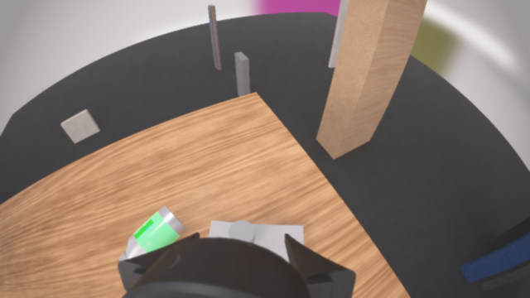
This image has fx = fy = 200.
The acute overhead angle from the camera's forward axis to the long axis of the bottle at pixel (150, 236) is 37 deg.
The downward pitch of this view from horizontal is 51 deg.
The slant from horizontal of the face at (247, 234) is 0 deg.
